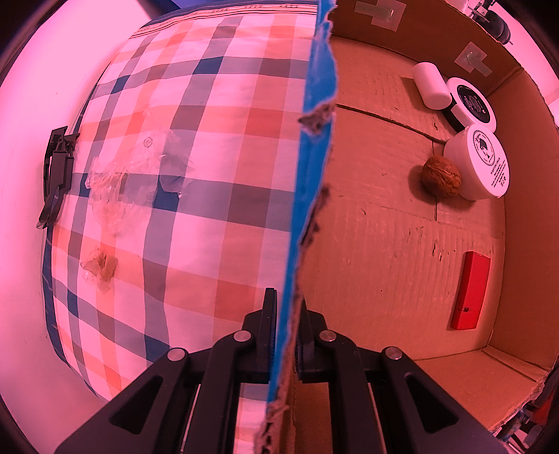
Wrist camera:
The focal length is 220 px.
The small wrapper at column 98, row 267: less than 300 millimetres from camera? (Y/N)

Y

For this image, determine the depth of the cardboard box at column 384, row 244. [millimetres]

166

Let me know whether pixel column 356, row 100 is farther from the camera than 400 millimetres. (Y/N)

N

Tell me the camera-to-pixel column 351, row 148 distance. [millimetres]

170

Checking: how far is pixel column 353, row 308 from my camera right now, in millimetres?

163

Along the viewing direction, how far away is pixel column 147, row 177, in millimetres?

161

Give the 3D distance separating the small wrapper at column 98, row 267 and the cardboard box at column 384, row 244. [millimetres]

266

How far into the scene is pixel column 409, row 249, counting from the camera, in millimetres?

165

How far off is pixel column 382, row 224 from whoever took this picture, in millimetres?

167

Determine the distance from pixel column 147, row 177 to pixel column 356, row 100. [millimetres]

213

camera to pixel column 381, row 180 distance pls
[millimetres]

169

